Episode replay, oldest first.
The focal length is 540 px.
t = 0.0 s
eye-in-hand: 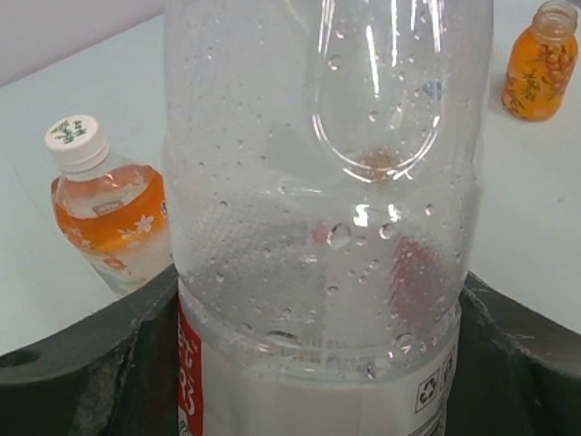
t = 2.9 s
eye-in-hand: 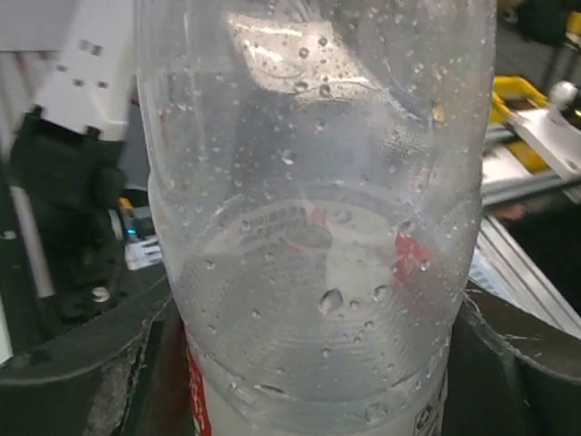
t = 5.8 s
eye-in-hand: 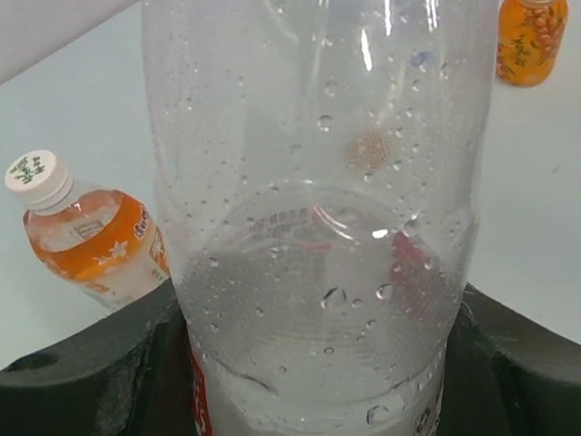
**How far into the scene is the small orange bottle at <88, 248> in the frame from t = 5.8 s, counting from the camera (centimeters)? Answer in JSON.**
{"answer_cm": 31.9}

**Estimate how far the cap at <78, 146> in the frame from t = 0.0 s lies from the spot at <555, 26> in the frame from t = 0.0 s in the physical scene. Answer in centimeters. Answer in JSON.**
{"answer_cm": 43.2}

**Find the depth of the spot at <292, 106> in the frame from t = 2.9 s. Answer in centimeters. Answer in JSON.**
{"answer_cm": 7.4}

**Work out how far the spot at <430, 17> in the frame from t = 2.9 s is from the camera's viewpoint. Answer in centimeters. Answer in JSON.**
{"answer_cm": 7.2}

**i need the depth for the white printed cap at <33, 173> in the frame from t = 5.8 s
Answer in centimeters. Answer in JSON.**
{"answer_cm": 29.1}

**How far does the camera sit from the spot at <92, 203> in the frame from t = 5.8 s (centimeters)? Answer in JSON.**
{"answer_cm": 31.7}

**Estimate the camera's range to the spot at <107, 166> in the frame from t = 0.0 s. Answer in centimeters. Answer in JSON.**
{"answer_cm": 31.0}

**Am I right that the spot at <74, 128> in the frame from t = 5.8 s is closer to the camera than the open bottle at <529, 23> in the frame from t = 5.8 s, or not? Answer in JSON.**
{"answer": false}

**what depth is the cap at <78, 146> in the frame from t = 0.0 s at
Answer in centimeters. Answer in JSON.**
{"answer_cm": 28.9}

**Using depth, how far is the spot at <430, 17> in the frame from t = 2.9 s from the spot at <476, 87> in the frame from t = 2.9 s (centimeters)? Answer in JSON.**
{"answer_cm": 1.3}

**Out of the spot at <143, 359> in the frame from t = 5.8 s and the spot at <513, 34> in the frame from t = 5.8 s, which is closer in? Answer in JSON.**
{"answer": "spot at <143, 359> in the frame from t = 5.8 s"}

